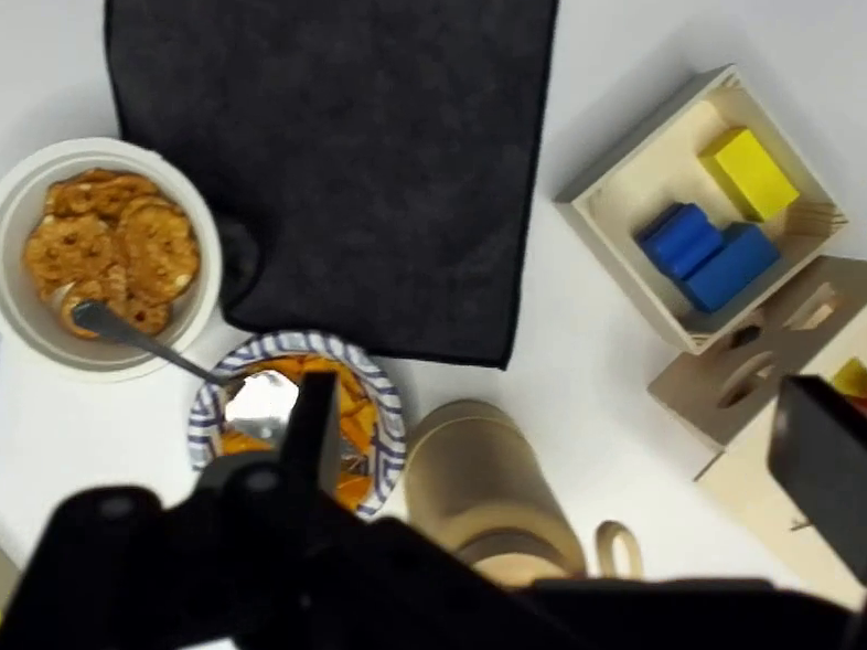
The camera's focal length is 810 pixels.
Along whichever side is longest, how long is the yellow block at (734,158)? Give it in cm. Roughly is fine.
6 cm.

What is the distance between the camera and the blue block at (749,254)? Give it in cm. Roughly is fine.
55 cm.

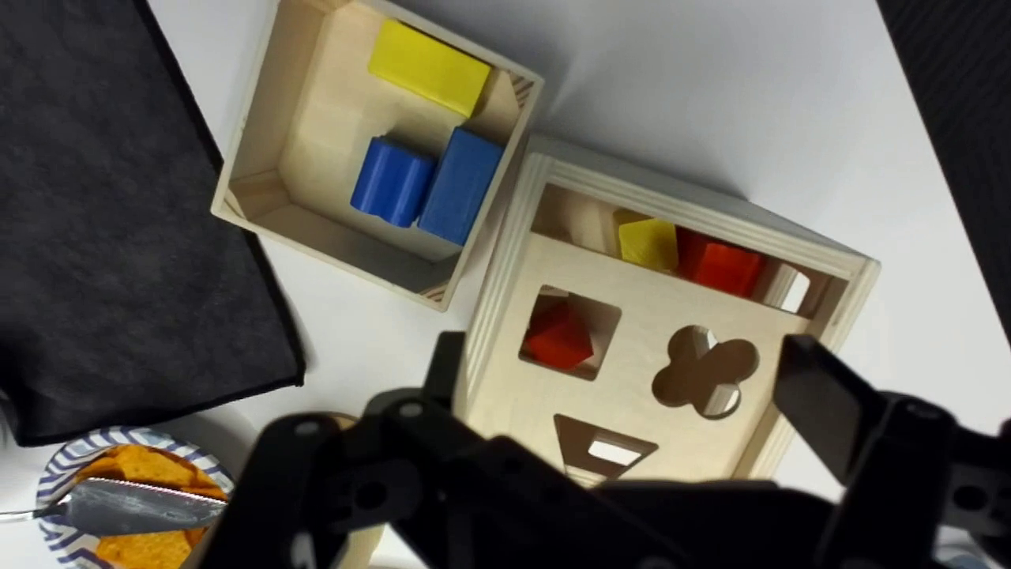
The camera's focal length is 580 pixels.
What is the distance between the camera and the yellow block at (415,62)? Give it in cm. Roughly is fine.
31 cm.

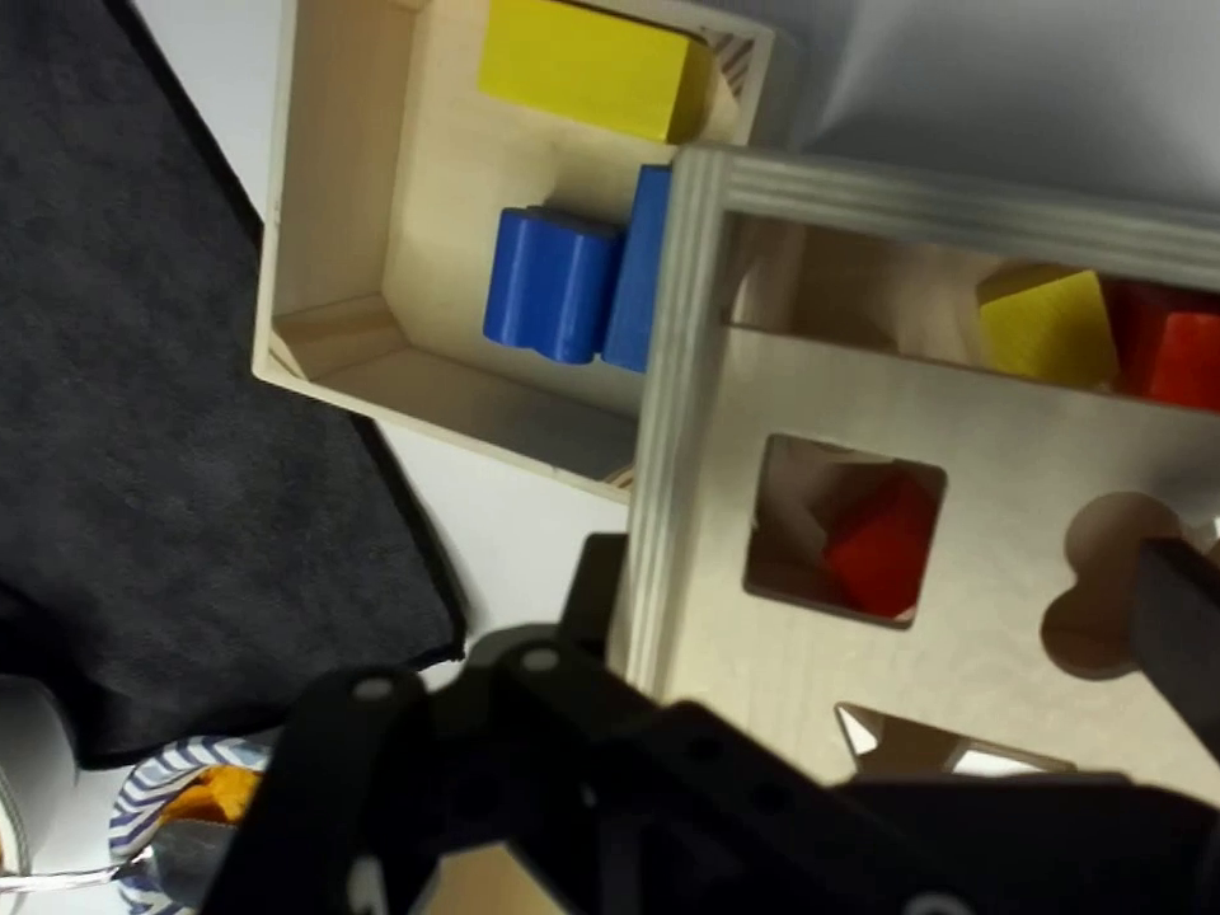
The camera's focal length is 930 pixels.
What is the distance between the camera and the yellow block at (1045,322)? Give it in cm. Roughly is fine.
25 cm.

